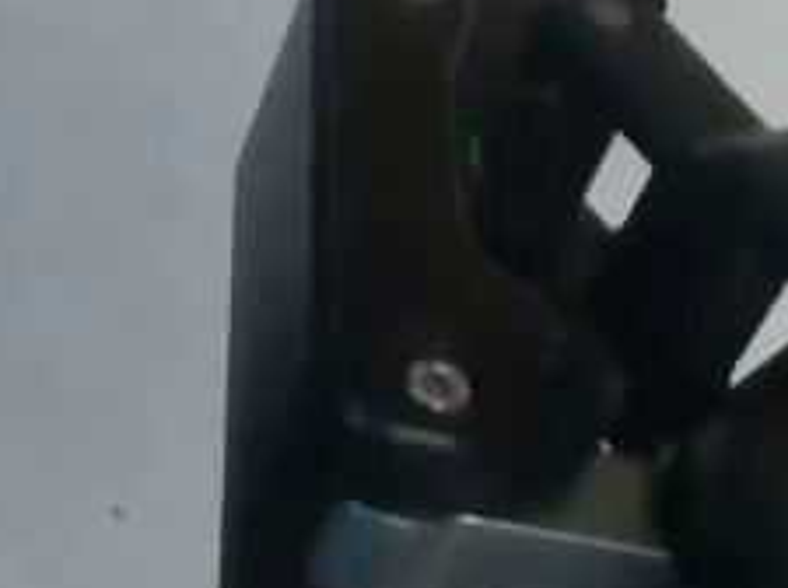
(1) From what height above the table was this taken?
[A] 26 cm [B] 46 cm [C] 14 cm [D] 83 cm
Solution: B
